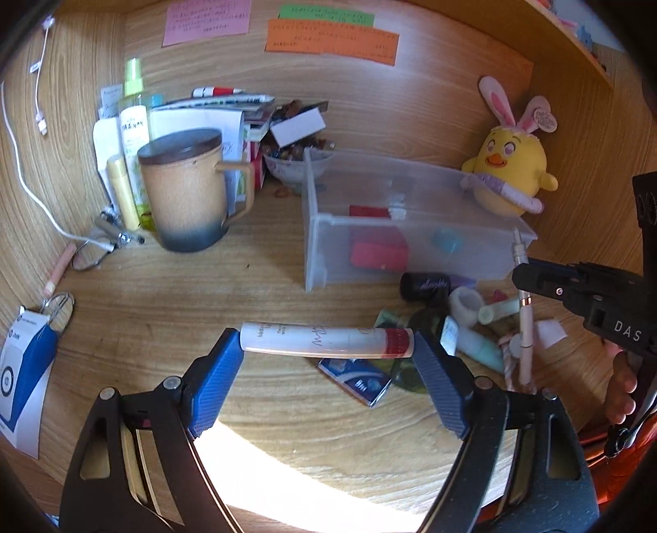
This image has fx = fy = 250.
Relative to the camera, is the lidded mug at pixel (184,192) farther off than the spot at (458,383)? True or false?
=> true
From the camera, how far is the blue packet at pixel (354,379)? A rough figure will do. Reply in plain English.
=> Maybe 6 inches.
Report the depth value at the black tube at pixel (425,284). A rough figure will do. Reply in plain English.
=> About 8 inches.
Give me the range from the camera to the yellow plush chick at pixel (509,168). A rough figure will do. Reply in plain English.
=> It's about 13 inches away.
